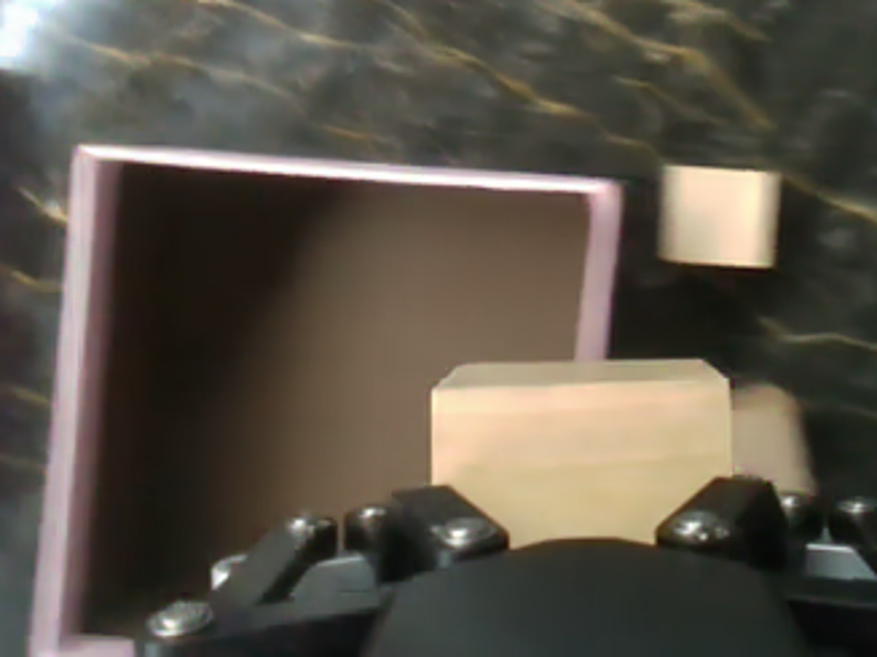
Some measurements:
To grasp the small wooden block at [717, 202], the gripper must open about four centimetres.
